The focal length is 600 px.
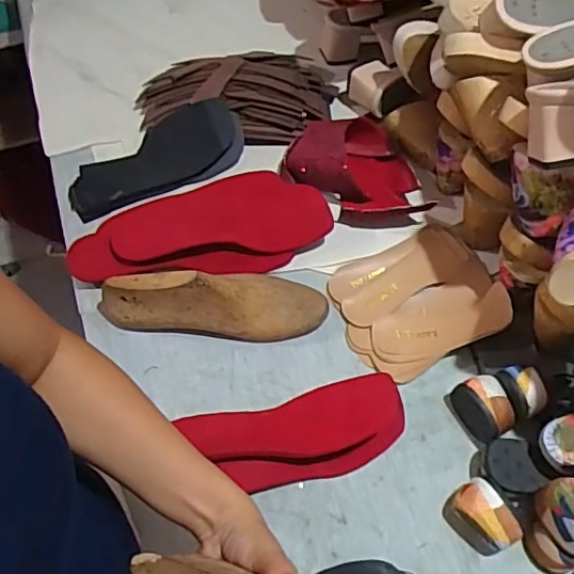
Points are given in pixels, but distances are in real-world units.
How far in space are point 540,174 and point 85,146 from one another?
22.38 inches

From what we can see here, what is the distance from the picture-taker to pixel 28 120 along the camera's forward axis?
162.7cm

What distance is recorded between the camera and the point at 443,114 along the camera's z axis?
69.9 cm

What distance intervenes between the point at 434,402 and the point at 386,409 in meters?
0.079

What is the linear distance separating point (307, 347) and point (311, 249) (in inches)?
5.26

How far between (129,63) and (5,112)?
0.951m

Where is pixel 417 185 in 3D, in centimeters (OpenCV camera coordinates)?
(16.1, -12.6, 73.9)

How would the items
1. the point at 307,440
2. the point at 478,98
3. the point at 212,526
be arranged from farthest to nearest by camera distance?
the point at 478,98
the point at 307,440
the point at 212,526

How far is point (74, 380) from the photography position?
0.436 meters

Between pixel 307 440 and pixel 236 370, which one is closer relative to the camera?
pixel 307 440

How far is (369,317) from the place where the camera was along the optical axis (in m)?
0.671

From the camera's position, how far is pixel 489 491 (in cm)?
54.6

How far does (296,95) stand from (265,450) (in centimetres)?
47.1

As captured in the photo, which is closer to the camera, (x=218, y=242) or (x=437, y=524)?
(x=437, y=524)

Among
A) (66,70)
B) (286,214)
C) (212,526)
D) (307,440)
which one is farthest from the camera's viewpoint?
(66,70)

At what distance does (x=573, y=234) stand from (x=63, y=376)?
0.417 metres

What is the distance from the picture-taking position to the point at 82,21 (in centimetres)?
92.7

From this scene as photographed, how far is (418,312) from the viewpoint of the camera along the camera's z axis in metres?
0.681

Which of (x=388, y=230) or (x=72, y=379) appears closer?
(x=72, y=379)

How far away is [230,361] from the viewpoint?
653 mm

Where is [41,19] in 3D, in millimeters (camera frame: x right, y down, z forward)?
(-390, -424, 949)

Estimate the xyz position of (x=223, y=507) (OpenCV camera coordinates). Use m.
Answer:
(-0.045, 0.155, 0.421)

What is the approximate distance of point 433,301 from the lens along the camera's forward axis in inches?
27.02
